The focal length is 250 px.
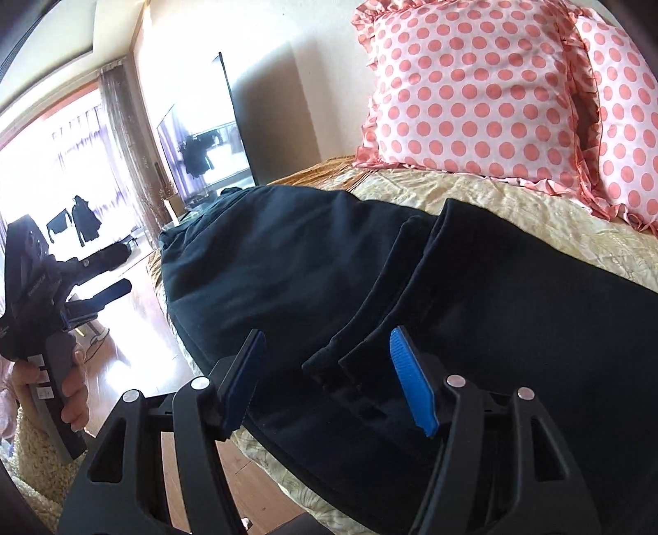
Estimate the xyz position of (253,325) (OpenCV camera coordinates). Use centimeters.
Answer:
(-5.5, 4.2, 17.5)

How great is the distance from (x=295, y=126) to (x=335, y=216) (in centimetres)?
73.1

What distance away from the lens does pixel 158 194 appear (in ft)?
8.35

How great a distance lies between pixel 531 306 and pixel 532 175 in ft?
1.02

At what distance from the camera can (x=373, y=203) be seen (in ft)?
0.73

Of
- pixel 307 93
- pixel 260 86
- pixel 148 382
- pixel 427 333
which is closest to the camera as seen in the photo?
pixel 427 333

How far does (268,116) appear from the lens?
0.84 meters

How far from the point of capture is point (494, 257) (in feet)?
0.48

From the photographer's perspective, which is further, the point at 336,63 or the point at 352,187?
the point at 336,63

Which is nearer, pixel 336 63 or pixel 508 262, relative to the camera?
pixel 508 262

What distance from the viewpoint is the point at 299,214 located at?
0.830 ft

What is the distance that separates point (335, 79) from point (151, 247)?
3.23 m

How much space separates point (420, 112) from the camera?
383 millimetres

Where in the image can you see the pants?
(288, 264)

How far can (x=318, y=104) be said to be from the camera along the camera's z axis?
675 millimetres

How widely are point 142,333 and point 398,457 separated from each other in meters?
1.96

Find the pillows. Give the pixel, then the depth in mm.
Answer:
(473, 91), 297 mm

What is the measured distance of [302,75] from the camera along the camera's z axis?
634mm

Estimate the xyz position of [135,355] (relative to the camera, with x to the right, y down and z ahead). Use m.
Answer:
(-1.290, 0.582, 1.246)
